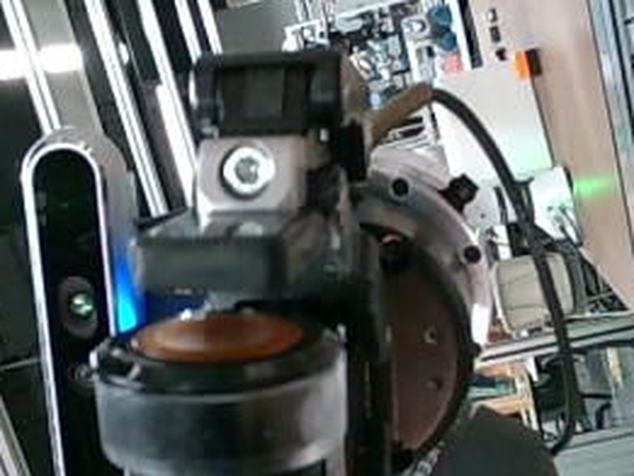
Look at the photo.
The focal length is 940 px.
[request] Between the point at (404, 363) and the point at (387, 273), what's the distance?
a) 31 mm
b) 51 mm
[reply] a)
[request] What's the depth of the point at (414, 333) in this frame?
a) 67 mm
b) 32 mm
c) 303 mm
d) 143 mm
[reply] c)
[request] Camera-to-point at (472, 462) range?
a) 875 mm
b) 199 mm
c) 417 mm
d) 95 mm
[reply] c)
